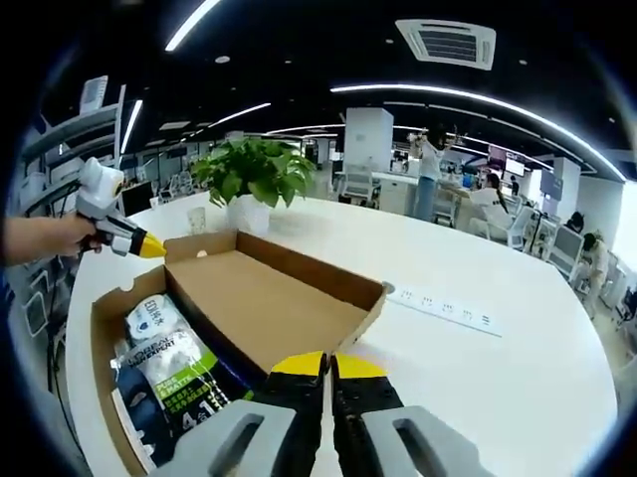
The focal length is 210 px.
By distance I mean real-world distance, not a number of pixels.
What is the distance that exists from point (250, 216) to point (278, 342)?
491 mm

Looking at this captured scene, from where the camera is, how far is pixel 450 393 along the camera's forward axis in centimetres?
18.5

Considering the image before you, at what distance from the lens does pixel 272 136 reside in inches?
208.79

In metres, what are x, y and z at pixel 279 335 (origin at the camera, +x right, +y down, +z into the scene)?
(-0.047, 0.077, 0.190)

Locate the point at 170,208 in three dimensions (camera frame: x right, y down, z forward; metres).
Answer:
(-0.979, -0.298, 1.022)

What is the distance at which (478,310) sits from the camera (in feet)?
1.054

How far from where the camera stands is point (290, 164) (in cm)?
56.1

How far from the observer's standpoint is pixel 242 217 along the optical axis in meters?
0.586

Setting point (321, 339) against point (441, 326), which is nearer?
point (321, 339)

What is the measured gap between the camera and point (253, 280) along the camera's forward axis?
282 millimetres

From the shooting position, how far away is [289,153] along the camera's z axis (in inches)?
21.63

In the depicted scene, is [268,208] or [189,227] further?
[189,227]

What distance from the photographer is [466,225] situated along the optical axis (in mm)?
2320

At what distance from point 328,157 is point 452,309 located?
19.763 feet

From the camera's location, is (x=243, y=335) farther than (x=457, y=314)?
No

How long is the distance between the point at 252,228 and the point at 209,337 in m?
0.472

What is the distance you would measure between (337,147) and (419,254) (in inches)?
226.63

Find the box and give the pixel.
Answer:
[106,315]
